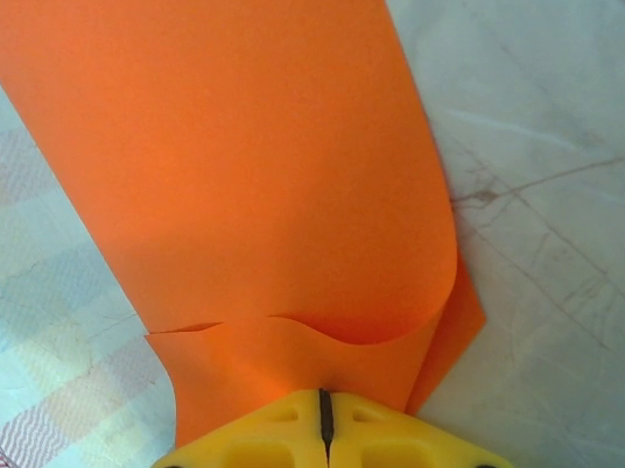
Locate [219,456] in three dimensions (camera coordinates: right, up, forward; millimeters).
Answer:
(-13, -32, 66)

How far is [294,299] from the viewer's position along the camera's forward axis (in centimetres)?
8.6

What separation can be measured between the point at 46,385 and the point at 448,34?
0.277m

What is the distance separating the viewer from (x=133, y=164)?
100 millimetres

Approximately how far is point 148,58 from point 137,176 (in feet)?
0.095

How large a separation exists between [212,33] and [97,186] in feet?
0.202

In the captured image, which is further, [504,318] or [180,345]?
[180,345]

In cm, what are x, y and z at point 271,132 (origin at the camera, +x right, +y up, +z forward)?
(-0.6, 1.6, 7.2)

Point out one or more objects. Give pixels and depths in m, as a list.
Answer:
- paper (259,172): 0.077 m

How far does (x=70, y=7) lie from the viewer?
0.087 m

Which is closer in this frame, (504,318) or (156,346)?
(504,318)

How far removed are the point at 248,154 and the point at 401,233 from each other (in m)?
0.029

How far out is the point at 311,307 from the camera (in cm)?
8.4

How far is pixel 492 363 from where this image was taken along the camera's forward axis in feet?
0.212

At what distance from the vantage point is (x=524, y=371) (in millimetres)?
62

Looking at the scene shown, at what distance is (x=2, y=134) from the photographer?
13.4cm

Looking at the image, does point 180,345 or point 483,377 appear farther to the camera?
point 180,345

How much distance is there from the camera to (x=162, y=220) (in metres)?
0.103
